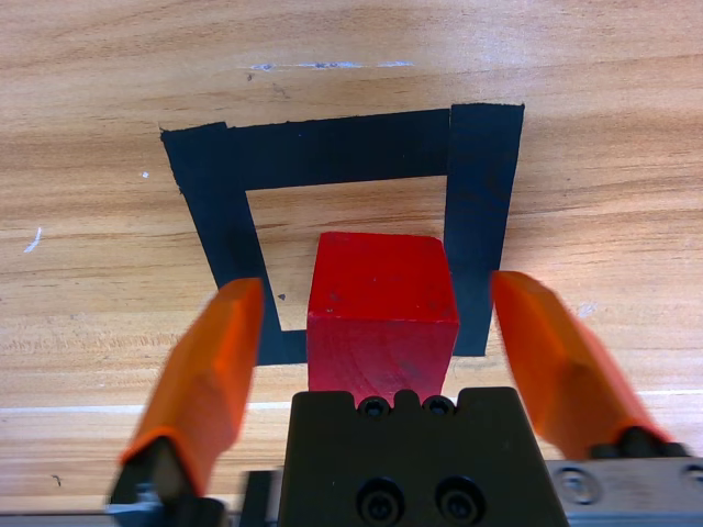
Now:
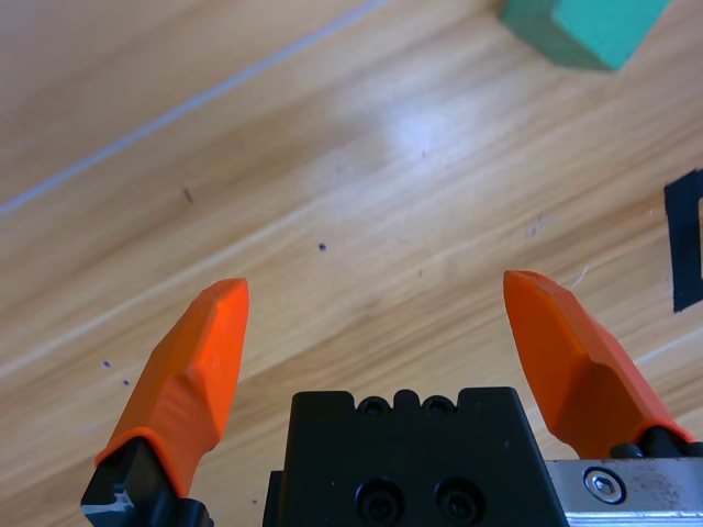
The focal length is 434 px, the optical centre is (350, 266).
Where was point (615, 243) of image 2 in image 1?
[86, 205]
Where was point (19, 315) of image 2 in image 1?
out of view
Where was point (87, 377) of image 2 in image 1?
out of view
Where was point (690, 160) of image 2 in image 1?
[207, 97]
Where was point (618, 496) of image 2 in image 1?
on the gripper
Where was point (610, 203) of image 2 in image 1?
[43, 119]
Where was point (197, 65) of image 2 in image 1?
out of view
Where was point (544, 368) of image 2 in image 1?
on the gripper
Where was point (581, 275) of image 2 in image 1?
[33, 237]
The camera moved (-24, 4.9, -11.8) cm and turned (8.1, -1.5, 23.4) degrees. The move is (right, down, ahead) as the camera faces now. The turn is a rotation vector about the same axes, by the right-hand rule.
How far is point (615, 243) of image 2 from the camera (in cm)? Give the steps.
Same point in image 1: (86, 205)
Lens distortion: small
With the camera's turn undone = (86, 205) rotated by (-8.1, 1.5, -23.4) degrees = (109, 372)
Shift in x = 109 - 615 = -506 px
Pixels from centre = 109 - 350 = -241 px
Depth = (focal length * move right - pixels from centre * move ahead) / shift = (434 * (-24) - (-241) * (-11.8)) / (-506) = (-10416 - 2843.8) / (-506) = -13259.8 / (-506) = 26.2 cm
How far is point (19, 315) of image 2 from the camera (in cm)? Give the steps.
Same point in image 1: out of view, so can't triangulate
Estimated depth: about 21.6 cm
